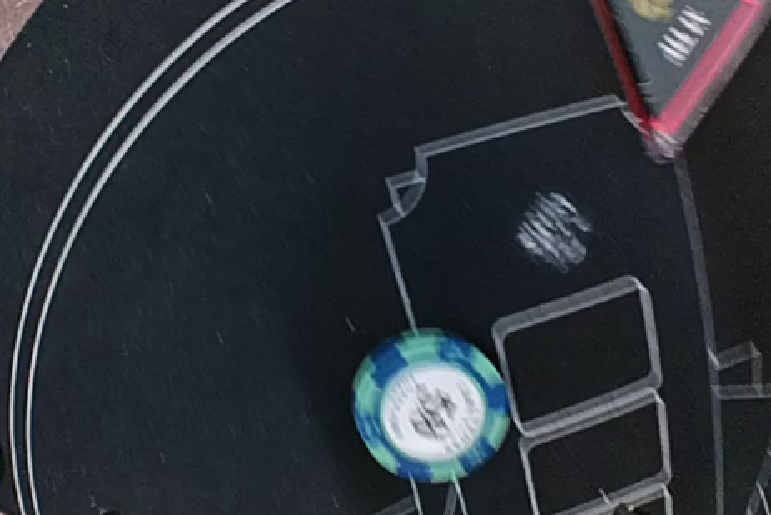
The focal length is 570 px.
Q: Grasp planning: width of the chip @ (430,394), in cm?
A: It's about 4.0 centimeters across.
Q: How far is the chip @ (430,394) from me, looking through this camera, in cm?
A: It's about 14.2 centimeters away.
